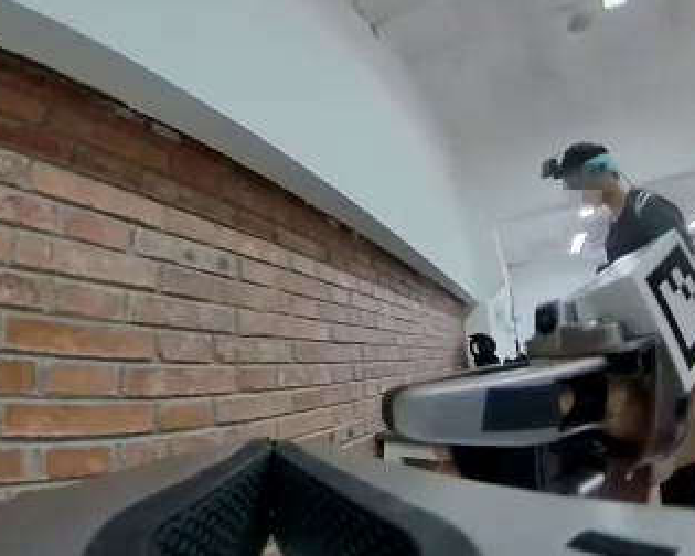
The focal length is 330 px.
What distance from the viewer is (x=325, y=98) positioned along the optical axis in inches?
36.94

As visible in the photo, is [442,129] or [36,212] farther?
[442,129]

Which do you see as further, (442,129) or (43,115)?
(442,129)

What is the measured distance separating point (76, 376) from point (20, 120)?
412mm

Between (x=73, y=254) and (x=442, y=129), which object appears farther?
(x=442, y=129)

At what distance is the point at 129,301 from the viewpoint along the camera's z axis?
46.0 cm

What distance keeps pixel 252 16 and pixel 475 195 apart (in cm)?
281.9

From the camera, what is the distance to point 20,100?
1.068ft

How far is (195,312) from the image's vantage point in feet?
1.90

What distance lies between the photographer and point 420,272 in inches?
74.85

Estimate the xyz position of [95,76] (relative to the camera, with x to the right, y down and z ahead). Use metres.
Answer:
(-0.384, -0.334, 0.386)

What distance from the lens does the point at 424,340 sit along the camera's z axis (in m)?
1.78

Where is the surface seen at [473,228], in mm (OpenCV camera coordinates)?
(1155, -447, 3058)

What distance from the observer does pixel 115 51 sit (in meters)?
0.36

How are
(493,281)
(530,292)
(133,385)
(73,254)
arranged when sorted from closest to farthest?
(73,254)
(133,385)
(493,281)
(530,292)

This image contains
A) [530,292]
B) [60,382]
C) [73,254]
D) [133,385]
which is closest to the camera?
[60,382]

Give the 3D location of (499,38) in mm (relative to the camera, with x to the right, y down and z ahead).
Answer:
(1265, -1829, 2273)

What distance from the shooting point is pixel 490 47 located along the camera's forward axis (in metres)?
2.36

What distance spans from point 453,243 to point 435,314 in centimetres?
48.6

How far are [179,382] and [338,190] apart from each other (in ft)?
2.01

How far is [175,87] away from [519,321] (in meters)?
4.38

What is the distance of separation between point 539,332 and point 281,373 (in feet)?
2.11

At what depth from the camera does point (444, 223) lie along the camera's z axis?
6.789 ft
